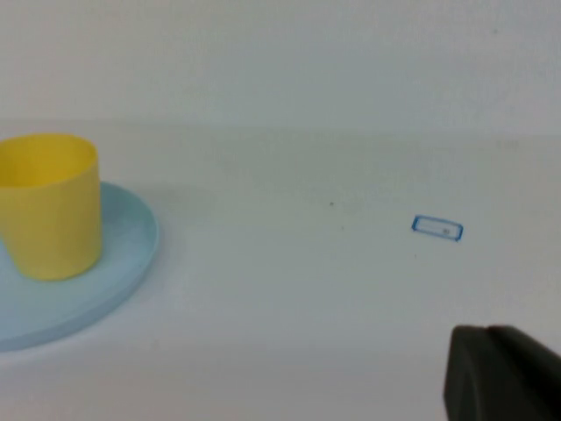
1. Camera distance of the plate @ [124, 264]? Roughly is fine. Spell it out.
Thirty-six centimetres
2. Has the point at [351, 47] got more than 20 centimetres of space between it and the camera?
Yes
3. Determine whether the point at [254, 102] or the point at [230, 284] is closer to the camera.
The point at [230, 284]
